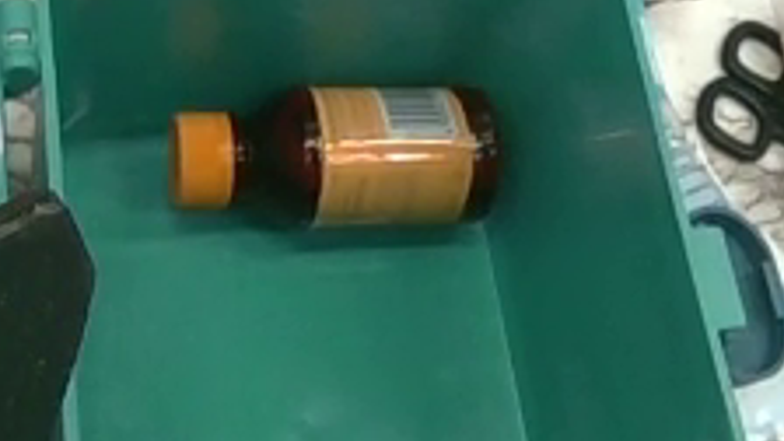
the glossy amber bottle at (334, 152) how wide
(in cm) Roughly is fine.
roughly 4 cm
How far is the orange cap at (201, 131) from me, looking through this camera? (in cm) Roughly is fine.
roughly 41 cm
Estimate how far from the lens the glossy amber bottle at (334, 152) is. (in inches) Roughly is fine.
roughly 16 in
